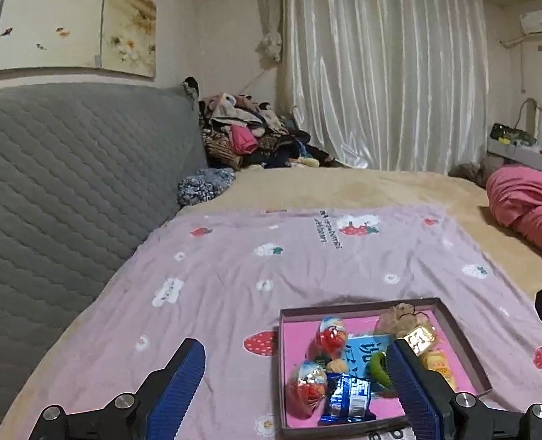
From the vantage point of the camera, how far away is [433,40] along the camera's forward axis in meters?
2.077

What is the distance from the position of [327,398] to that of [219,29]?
9.756ft

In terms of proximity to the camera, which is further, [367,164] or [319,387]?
[367,164]

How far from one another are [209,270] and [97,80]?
3.420 feet

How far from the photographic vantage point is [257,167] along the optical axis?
5.952 feet

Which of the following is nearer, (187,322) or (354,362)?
(354,362)

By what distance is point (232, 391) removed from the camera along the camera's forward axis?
0.348 meters

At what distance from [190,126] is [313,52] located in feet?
4.778

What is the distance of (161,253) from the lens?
725 millimetres

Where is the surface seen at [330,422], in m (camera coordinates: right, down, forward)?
(0.071, 0.251, 0.282)

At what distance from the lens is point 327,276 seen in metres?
0.583

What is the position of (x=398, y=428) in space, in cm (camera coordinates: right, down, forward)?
(16.2, 26.4, 26.3)

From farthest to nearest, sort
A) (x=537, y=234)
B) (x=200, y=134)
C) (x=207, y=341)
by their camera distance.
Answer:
(x=200, y=134)
(x=537, y=234)
(x=207, y=341)

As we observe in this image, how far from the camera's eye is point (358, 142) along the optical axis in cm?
244.6

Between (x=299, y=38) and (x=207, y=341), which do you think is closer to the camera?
(x=207, y=341)

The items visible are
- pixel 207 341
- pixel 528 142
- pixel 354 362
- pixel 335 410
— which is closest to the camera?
pixel 335 410

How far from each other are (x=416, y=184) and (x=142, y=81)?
5.220 ft

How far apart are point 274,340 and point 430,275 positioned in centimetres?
37.6

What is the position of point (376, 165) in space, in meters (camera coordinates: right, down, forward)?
(0.956, -0.529, 2.465)

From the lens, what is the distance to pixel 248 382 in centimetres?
36.2

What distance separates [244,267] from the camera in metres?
0.643

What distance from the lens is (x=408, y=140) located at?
246.6cm

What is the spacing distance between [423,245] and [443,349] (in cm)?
36.5
